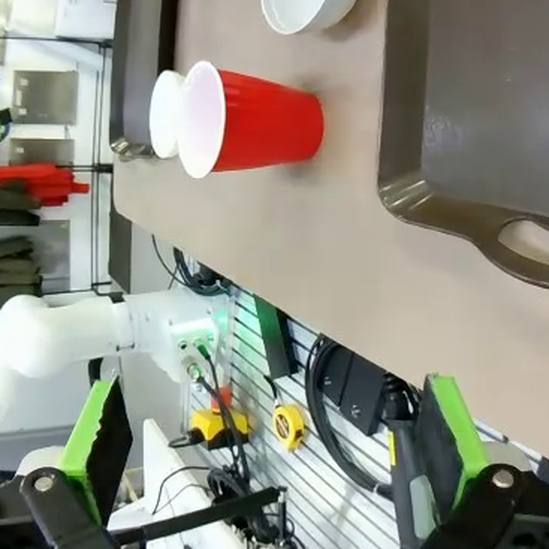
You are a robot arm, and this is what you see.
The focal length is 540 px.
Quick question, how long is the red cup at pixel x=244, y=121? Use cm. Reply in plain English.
At full length, the red cup at pixel x=244, y=121 measures close to 12.5 cm.
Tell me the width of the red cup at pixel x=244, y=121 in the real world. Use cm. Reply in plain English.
In reality, the red cup at pixel x=244, y=121 is 7.6 cm wide.
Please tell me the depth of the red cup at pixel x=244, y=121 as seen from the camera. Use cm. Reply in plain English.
The red cup at pixel x=244, y=121 is at a depth of 41.7 cm.
